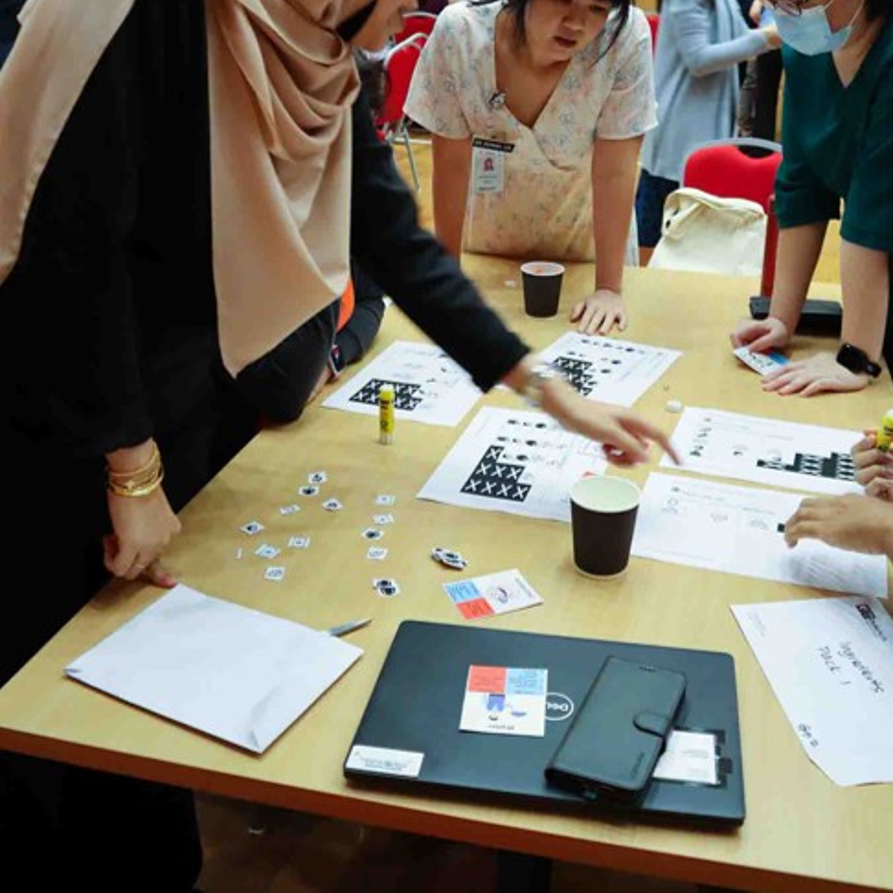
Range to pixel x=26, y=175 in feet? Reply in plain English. The depth is 4.6 feet.
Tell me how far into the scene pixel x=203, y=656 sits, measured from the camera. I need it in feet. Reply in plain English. That's 4.8 feet.
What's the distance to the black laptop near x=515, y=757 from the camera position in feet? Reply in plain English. Roughly 4.5 feet.
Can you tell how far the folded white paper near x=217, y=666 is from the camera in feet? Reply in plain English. I'd say 4.8 feet.
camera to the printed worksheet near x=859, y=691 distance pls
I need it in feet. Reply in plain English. Close to 4.8 feet.
